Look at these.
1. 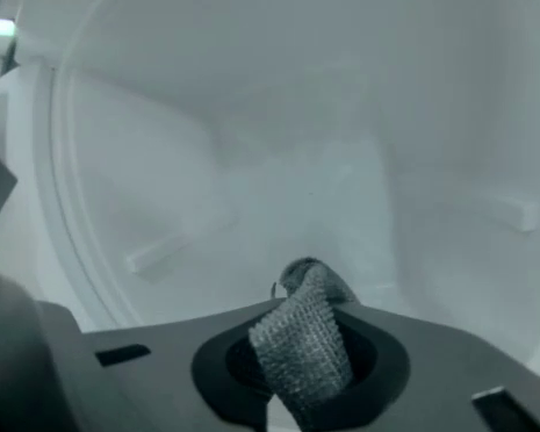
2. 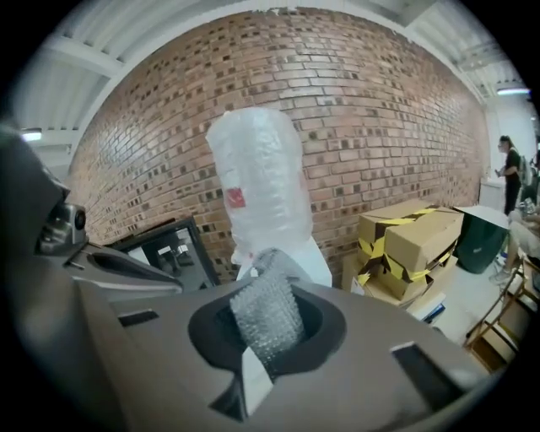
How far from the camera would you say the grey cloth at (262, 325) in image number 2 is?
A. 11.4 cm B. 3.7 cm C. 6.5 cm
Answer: C
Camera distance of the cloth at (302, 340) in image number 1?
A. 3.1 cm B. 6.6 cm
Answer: B
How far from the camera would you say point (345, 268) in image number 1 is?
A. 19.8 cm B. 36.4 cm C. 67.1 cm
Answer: A
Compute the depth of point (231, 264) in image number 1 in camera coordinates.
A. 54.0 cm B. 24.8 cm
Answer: B
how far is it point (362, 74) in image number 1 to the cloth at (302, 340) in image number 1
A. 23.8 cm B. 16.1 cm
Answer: A
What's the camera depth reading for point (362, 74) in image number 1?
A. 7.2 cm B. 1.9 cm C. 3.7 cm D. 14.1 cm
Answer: D
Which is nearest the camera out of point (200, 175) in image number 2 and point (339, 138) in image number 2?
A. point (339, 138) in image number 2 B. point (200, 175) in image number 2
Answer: A
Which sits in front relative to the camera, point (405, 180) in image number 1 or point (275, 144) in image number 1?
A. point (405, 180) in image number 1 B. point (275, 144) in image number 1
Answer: A
